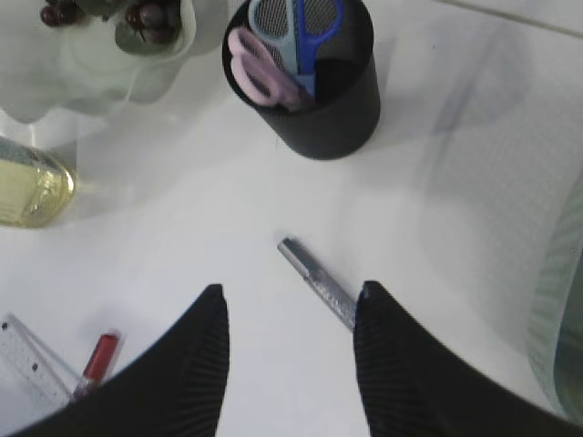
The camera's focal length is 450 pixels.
[request] Gripper vs the silver glue pen in the camera picture: move up or move down to point straight at it? Return JSON.
[reply] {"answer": "down"}
[request] With depth held fixed, what translation aligns the gripper with the pink scissors in meters? Return JSON. Use signs: + is right and up.
[reply] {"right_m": -0.009, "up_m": 0.029}
[request] From the fingertips, how far forward (along the gripper axis) is the silver glue pen in meters? Return JSON.
[reply] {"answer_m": 0.147}
[request] Tell me how much farther the gripper must advance to line up with the pink scissors. Report lengths in meters. Return JSON.
[reply] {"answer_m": 0.150}
